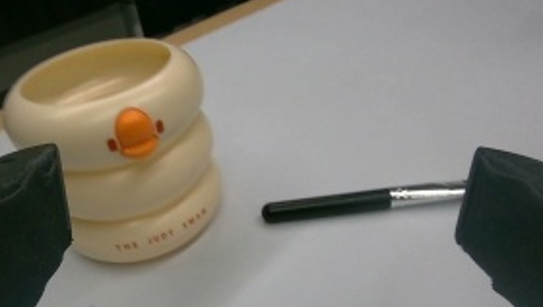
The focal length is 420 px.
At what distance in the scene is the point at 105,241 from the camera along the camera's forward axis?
0.701ft

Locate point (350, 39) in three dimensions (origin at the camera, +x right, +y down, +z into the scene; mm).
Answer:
(86, -126, 487)

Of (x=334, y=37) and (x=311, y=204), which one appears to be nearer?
(x=311, y=204)

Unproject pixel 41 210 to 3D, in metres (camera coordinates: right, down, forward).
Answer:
(-0.042, 0.010, 0.074)

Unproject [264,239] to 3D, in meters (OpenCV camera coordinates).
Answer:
(-0.004, 0.049, 0.238)

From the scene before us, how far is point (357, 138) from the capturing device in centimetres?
31.8

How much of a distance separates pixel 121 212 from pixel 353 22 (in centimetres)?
42.1

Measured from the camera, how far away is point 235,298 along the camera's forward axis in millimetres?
206

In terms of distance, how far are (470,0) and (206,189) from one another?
481mm

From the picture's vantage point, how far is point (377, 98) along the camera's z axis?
36.9 cm

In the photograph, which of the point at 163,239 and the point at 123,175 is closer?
the point at 123,175

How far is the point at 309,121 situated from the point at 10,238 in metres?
0.292

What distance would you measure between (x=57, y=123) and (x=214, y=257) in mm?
107

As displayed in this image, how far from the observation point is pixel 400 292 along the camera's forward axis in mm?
204

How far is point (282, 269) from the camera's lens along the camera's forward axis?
22.0 cm

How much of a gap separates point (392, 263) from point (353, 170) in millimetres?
82

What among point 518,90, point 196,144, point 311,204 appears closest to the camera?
point 196,144

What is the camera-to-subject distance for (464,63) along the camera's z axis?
0.414m

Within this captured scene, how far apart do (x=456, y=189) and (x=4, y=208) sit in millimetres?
244

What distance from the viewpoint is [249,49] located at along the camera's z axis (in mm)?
493

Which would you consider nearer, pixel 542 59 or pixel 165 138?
pixel 165 138

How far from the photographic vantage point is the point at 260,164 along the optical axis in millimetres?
300

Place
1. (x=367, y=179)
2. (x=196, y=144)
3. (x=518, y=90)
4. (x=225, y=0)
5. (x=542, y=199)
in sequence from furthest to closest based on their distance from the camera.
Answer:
(x=225, y=0) → (x=518, y=90) → (x=367, y=179) → (x=196, y=144) → (x=542, y=199)
